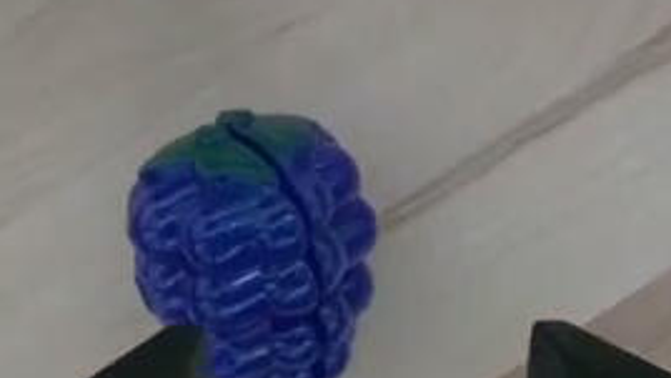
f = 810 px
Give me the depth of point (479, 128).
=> 18.9cm
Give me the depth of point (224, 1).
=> 18.8cm
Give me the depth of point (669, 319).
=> 19.0cm
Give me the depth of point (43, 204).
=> 18.7cm
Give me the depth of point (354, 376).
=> 18.8cm
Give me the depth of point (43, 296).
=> 18.7cm
